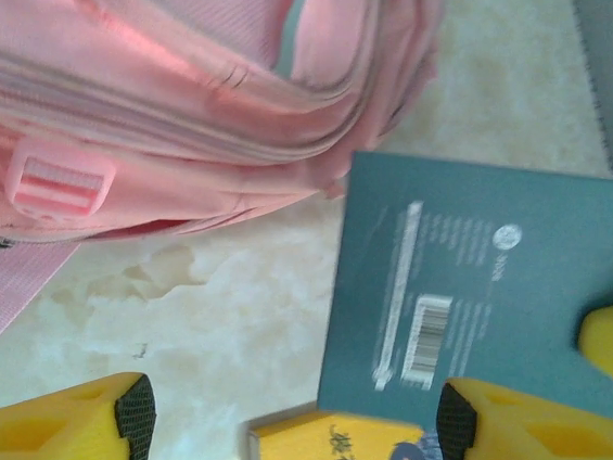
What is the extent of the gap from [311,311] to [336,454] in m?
0.09

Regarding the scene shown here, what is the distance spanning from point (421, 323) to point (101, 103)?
13.1 centimetres

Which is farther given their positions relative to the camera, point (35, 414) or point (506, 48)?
point (506, 48)

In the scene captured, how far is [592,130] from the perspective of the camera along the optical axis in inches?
21.89

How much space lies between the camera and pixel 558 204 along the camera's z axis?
0.400 feet

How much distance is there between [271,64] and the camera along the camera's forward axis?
18.2 centimetres

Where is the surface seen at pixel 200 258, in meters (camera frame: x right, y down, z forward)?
(-0.062, 0.017, 0.249)

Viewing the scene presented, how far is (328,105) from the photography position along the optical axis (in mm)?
233

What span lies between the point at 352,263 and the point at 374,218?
15 millimetres

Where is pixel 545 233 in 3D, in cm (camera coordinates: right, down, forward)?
(6.8, 0.1, 12.4)

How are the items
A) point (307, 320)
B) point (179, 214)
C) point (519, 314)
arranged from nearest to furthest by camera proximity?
point (519, 314) → point (179, 214) → point (307, 320)

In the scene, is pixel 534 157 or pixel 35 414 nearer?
pixel 35 414

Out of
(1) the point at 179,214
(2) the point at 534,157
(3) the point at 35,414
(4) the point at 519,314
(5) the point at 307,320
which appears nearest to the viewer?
(3) the point at 35,414

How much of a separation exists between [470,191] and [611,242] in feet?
0.14

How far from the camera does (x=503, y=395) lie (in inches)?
3.20

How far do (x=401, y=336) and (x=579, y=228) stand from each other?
0.06 meters

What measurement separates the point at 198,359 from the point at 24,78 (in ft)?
0.54

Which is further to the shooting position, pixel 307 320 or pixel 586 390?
pixel 307 320

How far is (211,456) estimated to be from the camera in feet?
0.77

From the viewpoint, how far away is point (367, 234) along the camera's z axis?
0.13 metres

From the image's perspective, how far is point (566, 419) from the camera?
0.237 feet

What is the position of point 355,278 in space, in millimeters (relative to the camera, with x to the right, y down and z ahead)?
(15, 15, 133)

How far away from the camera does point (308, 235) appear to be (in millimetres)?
293
